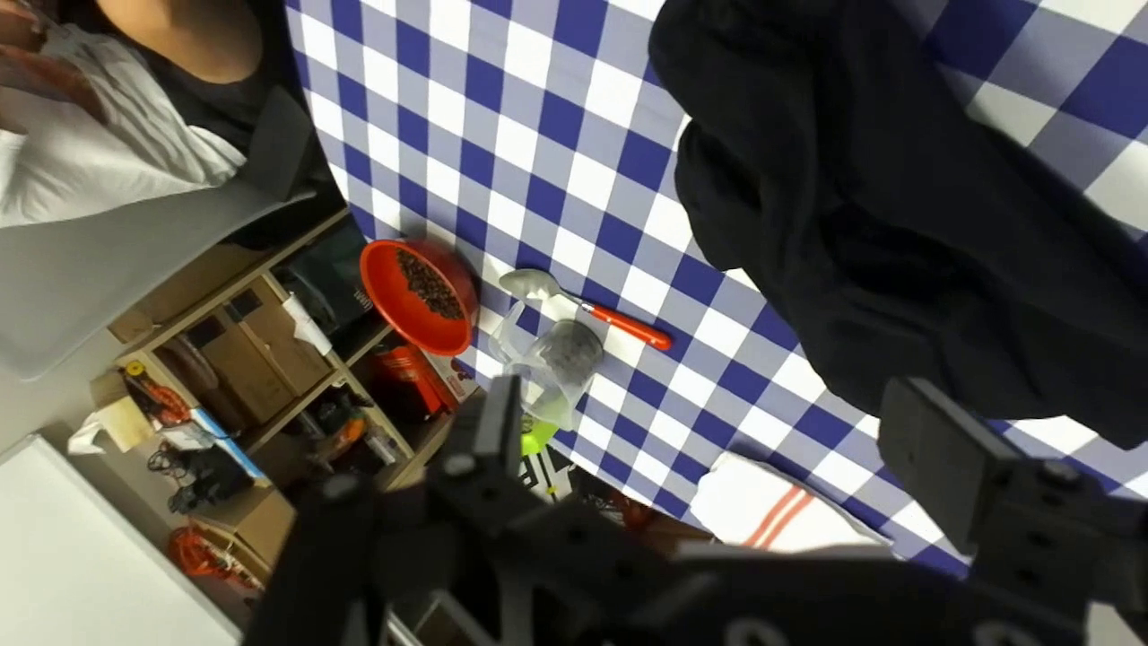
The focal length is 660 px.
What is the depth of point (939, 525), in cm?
13.7
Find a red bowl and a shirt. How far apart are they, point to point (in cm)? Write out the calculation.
Red bowl: pixel (440, 335), depth ≈ 81.2 cm
Shirt: pixel (85, 167), depth ≈ 82.8 cm
Difference across the image ≈ 49.6 cm
Depth difference = 82.8 - 81.2 = 1.6 cm
Total distance = sqrt(difference across the image^2 + depth difference^2) = sqrt(49.6^2 + 1.6^2) = 49.6 cm
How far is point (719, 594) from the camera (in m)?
0.078
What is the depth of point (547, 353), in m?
0.667
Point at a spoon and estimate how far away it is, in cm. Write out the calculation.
Position in the image: (527, 283)
Edges: (504, 274), (667, 334)
Size in the image = sqrt((667 - 504)^2 + (334 - 274)^2) = 174 px
Physical size ≈ 18.4 cm
Distance = focal length * physical size / size in the image = 660 * 18.4 / 174 = 69.8 cm
